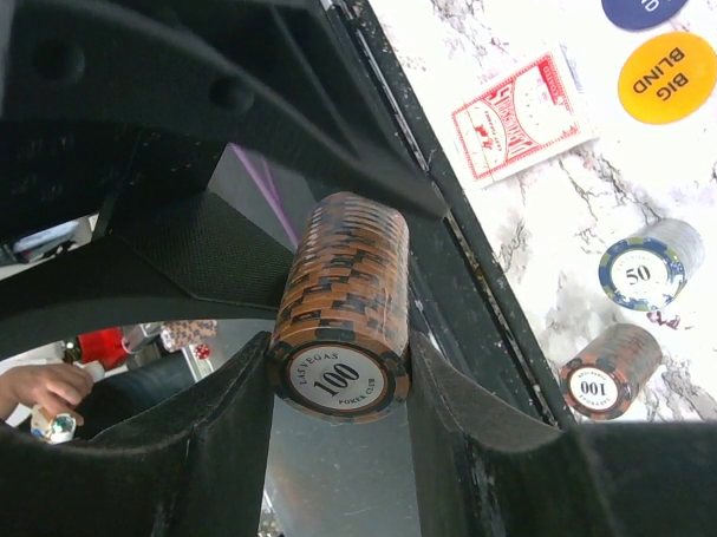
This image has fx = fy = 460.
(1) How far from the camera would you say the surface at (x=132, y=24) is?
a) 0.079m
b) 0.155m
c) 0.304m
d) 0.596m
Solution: a
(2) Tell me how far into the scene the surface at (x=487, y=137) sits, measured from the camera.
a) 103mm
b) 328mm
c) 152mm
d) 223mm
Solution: b
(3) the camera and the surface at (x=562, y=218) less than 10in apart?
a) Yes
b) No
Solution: b
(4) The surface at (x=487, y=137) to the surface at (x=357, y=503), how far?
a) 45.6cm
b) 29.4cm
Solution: a
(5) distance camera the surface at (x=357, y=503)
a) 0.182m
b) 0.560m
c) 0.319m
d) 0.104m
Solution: b
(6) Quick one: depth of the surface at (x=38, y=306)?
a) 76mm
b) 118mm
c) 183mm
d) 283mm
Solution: b
